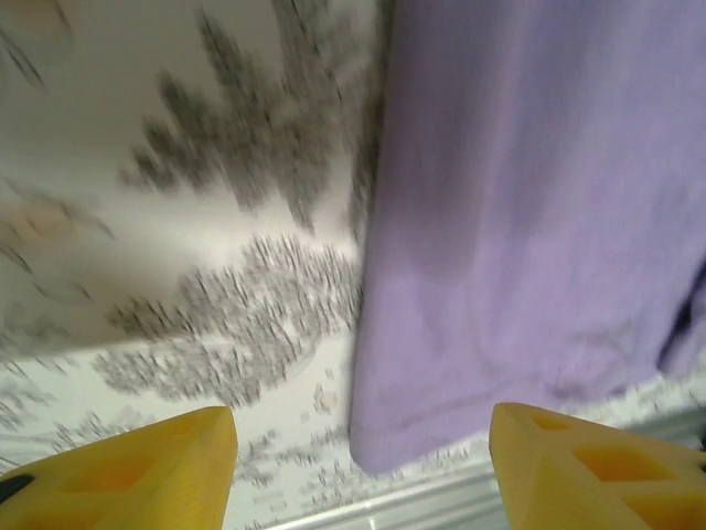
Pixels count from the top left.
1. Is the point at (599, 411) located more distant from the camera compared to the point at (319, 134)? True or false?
true
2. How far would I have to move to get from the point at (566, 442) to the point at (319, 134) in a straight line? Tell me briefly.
Straight line: 7.2 centimetres.
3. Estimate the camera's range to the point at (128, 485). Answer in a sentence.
Its depth is about 7.2 centimetres.
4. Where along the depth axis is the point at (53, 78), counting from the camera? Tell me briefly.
6.7 centimetres, roughly.
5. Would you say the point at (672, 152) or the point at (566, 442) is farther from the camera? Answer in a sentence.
The point at (672, 152), it's more distant.
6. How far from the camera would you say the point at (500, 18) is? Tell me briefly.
Maybe 8.6 centimetres.
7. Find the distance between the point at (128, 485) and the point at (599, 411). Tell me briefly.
Straight line: 24.9 centimetres.
